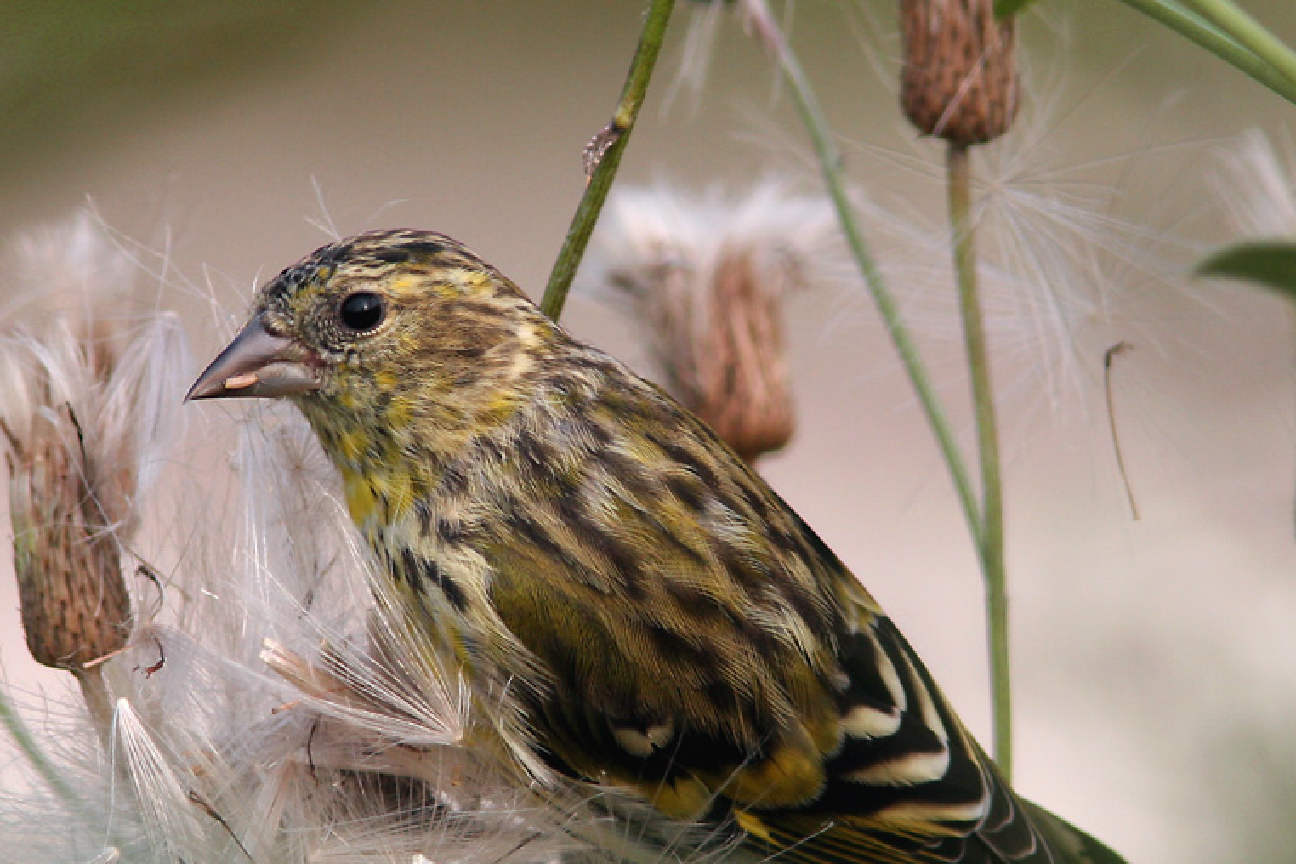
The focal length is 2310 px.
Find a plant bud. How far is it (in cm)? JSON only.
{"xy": [62, 534], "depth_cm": 20.2}
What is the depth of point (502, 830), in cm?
20.2
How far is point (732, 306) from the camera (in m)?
0.245
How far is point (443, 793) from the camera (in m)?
0.203
